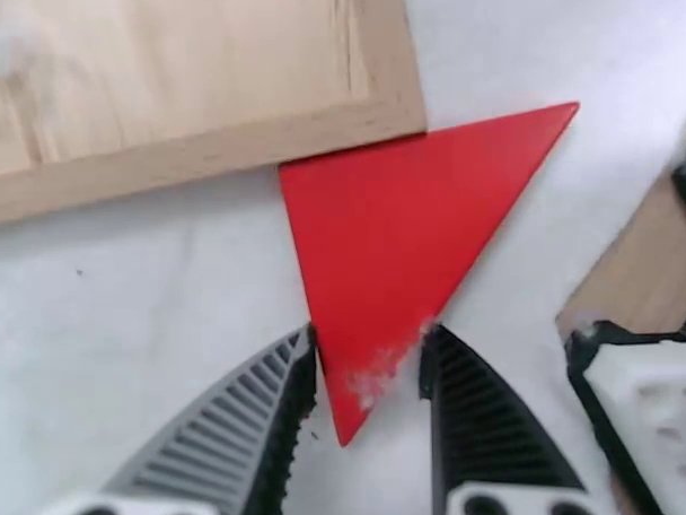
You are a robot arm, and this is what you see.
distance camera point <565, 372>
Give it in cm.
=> 13.9 centimeters
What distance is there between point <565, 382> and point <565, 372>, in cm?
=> 0.3 centimeters
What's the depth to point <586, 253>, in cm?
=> 13.4 centimeters
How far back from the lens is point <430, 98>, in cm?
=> 12.9 centimeters
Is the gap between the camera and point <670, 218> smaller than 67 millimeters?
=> no
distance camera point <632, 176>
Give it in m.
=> 0.131 meters
